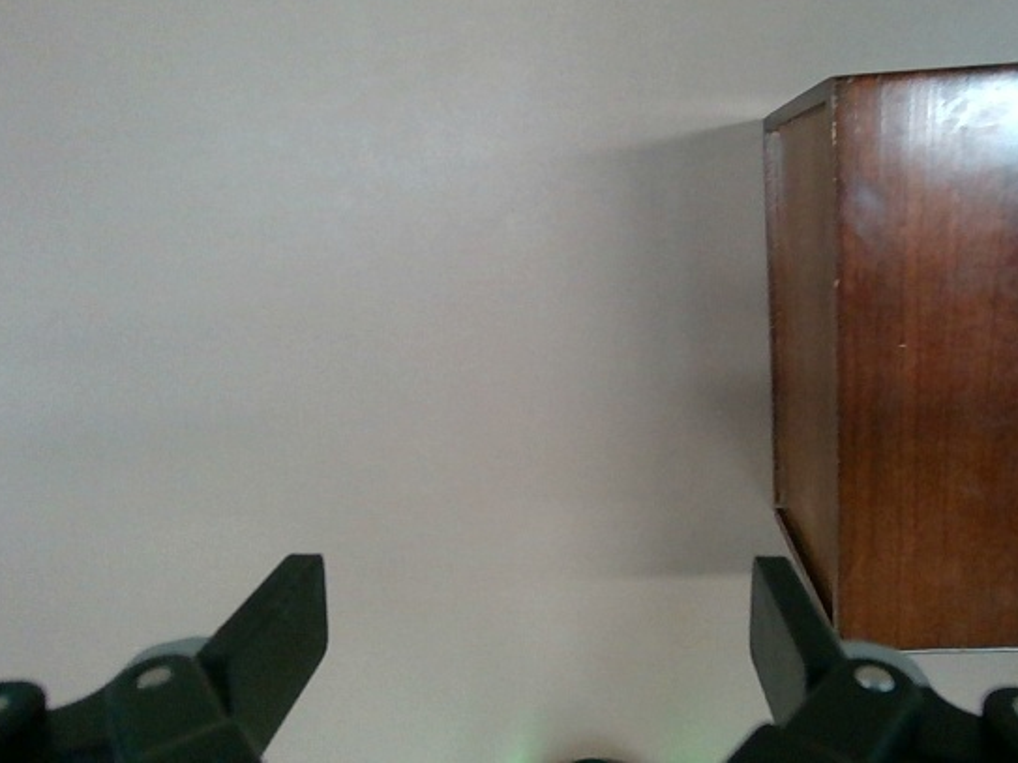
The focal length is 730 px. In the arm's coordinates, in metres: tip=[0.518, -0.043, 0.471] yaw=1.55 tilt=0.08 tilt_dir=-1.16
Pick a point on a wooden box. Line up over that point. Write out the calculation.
Wooden box: at (975, 220)
Where the gripper would land: (612, 325)
Gap right in the image ≈ 0.210 m
Gap up in the image ≈ 0.084 m
Image right, in the arm's axes = (cos(yaw), sin(yaw)) = (cos(1.55), sin(1.55)) = (0.021, 1.000)
Image up, in the arm's axes = (-sin(yaw), cos(yaw)) = (-1.000, 0.021)
Move = gap right · image right + gap up · image up = 0.210 · (0.021, 1.000) + 0.084 · (-1.000, 0.021) = (-0.080, 0.212) m
New position = tip + move = (0.518, -0.043) + (-0.080, 0.212) = (0.438, 0.169) m
Length of the move = √((-0.080)² + 0.212²) = 0.227 m
Lined up to begin with (within 0.02 m)? 0.227 ≥ 0.02, so no
